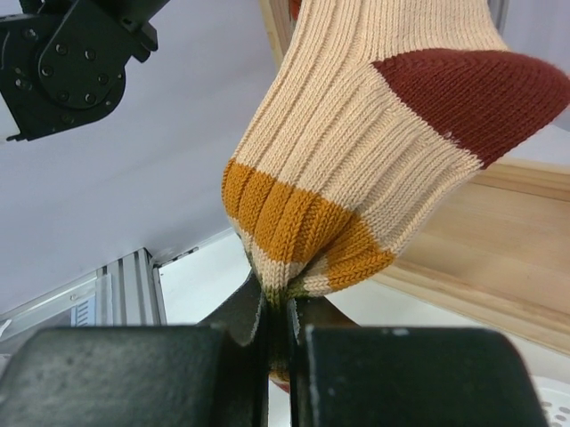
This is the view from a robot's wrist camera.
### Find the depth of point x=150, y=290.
549 mm

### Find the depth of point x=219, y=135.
558 mm

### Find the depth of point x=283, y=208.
94 mm

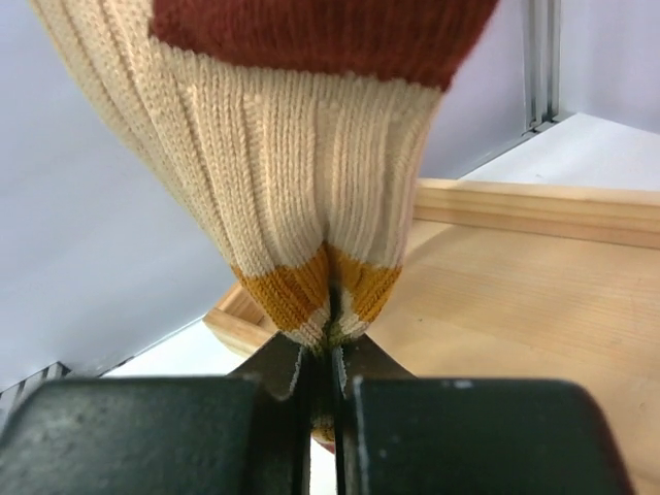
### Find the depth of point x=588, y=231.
347 mm

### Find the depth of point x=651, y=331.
280 mm

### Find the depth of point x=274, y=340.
100 mm

